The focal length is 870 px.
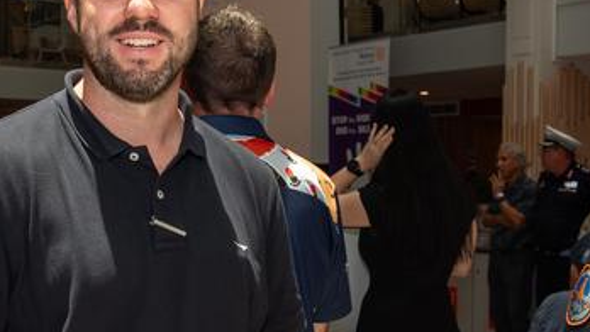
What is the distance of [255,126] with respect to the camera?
2030mm

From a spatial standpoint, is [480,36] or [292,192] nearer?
[292,192]

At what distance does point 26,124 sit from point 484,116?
14.2m

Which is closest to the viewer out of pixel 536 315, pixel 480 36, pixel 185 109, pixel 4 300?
pixel 4 300

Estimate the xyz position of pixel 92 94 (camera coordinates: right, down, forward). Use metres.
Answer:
(-0.28, -0.10, 1.20)

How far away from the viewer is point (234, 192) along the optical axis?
1259 mm

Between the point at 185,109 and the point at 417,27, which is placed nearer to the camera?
the point at 185,109

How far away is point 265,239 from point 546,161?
16.3 feet

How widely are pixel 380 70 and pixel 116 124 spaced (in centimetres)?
645

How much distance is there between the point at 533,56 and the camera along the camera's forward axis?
8884 millimetres

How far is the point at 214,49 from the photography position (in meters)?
1.99

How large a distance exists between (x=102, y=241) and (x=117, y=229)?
0.09 ft

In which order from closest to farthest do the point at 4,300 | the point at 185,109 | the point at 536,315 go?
the point at 4,300 → the point at 185,109 → the point at 536,315

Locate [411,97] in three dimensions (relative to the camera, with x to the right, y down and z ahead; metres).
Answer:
(0.37, -0.22, 2.77)

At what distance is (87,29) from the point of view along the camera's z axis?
45.5 inches

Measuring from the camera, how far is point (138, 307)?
1083 millimetres

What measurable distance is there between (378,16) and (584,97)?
3095 millimetres

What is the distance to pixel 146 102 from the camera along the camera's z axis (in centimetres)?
117

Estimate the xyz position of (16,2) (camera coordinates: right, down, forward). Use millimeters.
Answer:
(-3681, -2159, 11629)

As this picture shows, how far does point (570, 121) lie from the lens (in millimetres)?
8924

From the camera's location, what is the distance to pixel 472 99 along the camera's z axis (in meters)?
14.7

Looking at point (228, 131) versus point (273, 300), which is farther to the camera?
point (228, 131)

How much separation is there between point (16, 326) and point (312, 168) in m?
1.13
